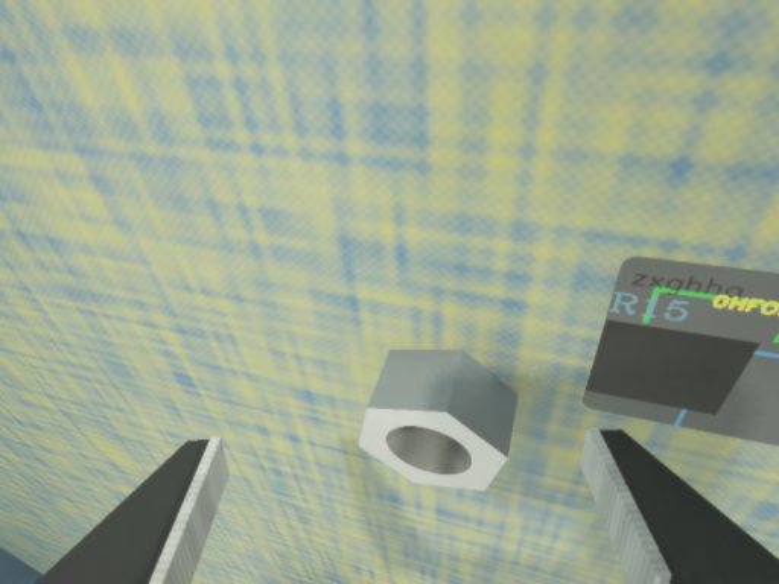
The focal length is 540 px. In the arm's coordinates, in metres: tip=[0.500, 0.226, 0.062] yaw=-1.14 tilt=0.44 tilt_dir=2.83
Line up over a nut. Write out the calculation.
Nut: at (445, 406)
Spot straight below the gripper: (442, 327)
Error right in the picture ≈ 0.006 m
Error up in the picture ≈ -0.007 m
Picture right, in the arm's axes = (cos(yaw), sin(yaw)) = (cos(-1.14), sin(-1.14)) = (0.418, -0.909)
Picture up, in the arm's axes = (-sin(yaw), cos(yaw)) = (0.909, 0.418)
Move = error right · picture right + error up · picture up = 0.006 · (0.418, -0.909) + (-0.007) · (0.909, 0.418) = (-0.004, -0.008) m
New position = tip + move = (0.500, 0.226) + (-0.004, -0.008) = (0.496, 0.218) m
Length of the move = √((-0.004)² + (-0.008)²) = 0.009 m
Lined up before moving (within 0.02 m)? 0.009 < 0.02, so yes
